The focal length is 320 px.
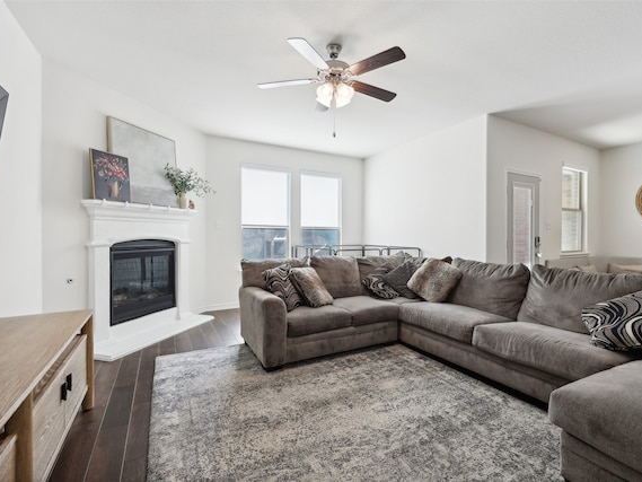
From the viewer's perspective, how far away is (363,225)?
6406 mm

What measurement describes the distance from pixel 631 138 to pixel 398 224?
3.73 metres

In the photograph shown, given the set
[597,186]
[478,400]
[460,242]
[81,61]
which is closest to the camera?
[478,400]

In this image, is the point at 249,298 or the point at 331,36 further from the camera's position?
the point at 249,298

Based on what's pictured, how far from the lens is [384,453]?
1.62 m

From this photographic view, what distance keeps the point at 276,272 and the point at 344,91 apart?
1.69 meters

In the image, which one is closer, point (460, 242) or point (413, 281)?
point (413, 281)

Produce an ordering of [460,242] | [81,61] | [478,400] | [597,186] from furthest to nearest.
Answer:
[597,186]
[460,242]
[81,61]
[478,400]

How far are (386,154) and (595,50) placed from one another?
336 centimetres

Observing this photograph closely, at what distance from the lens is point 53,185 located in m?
3.00

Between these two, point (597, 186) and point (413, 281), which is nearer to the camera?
point (413, 281)

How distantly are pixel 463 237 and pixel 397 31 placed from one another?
280 centimetres

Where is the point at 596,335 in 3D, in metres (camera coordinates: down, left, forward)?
(0.57, -1.67, 1.89)

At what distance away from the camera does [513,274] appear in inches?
113

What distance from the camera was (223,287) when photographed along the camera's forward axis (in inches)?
199

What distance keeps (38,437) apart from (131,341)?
7.32 feet

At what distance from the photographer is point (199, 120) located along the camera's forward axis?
4318mm

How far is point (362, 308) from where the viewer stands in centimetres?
305

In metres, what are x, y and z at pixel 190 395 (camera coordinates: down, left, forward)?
(1.06, 0.89, 2.27)

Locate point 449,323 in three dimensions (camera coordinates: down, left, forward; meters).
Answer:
(0.68, -1.06, 2.62)

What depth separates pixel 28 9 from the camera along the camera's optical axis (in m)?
2.26

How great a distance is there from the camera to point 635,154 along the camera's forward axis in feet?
16.6

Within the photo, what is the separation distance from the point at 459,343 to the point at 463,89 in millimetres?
2526
